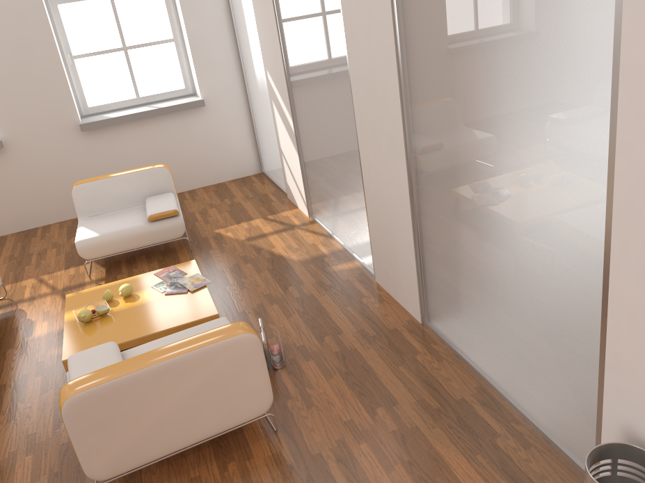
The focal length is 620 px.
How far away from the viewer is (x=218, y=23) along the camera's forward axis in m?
6.74

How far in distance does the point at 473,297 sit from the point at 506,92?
3.78ft

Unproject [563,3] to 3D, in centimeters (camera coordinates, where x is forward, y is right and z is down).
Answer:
(203, 80, -79)

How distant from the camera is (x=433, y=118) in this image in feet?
10.1

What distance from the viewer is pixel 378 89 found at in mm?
3574

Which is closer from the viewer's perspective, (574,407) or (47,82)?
(574,407)

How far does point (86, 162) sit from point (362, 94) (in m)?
4.07

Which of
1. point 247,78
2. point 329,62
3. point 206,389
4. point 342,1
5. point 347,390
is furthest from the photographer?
point 247,78

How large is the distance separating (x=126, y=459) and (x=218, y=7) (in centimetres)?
523

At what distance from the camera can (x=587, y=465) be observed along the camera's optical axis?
2166 millimetres

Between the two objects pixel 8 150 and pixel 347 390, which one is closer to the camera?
pixel 347 390

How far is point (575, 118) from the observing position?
6.96ft

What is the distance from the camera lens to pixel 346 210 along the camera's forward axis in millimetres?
4806

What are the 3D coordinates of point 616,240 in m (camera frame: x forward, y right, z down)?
(2.06, 0.99, 0.00)

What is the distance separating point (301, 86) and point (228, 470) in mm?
3156

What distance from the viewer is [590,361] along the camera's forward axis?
2.40 meters

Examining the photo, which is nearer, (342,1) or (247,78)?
(342,1)

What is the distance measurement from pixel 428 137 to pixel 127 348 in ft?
7.61

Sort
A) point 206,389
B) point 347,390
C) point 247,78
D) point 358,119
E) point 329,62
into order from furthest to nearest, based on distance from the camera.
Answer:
point 247,78
point 329,62
point 358,119
point 347,390
point 206,389

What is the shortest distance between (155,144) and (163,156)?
0.51 ft

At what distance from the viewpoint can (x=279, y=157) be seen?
6.46 meters

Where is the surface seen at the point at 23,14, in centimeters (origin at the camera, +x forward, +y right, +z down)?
(610, -293, -222)

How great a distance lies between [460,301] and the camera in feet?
10.9
